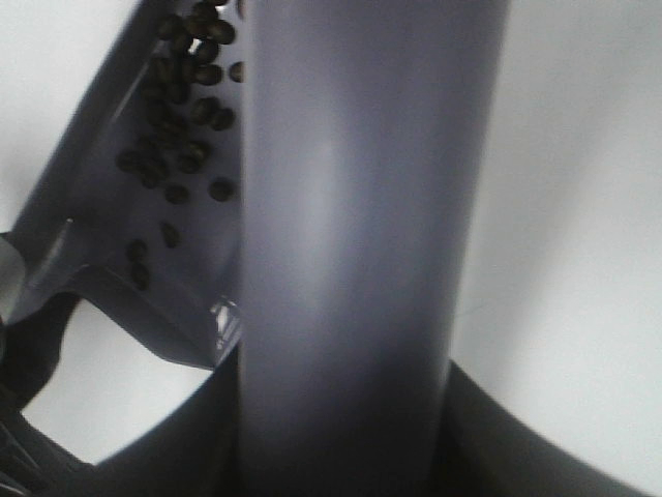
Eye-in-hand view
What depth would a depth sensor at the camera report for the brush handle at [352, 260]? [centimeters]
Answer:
It's roughly 7.0 cm from the lens.
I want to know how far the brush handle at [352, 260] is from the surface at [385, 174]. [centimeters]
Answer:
Somewhere around 1.3 cm.
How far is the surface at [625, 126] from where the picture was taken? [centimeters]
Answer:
17.1 cm, roughly.
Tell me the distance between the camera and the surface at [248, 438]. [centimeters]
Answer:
Approximately 7.4 cm.
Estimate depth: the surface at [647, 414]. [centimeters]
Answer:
Approximately 19.7 cm.
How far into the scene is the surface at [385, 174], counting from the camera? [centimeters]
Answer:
6.7 cm or so.
